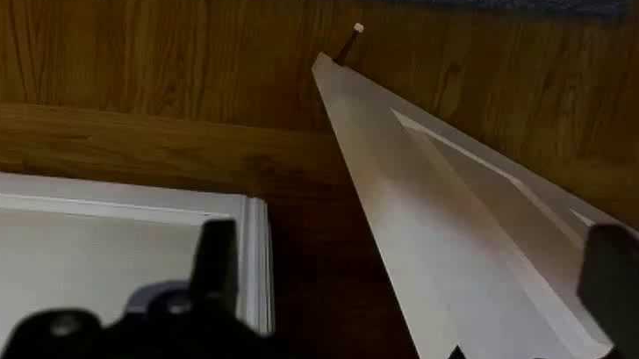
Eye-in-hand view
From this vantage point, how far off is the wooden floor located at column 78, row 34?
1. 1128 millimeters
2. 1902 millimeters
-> 1
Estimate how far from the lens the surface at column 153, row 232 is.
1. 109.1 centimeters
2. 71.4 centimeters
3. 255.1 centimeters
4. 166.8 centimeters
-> 1
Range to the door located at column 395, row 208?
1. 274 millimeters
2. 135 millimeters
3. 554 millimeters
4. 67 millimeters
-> 3
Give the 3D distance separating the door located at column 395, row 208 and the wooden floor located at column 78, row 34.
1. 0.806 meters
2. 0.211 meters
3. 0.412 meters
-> 1
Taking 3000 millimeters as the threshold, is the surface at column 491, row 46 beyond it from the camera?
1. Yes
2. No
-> 2
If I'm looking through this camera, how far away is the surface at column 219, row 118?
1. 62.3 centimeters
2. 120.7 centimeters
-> 2
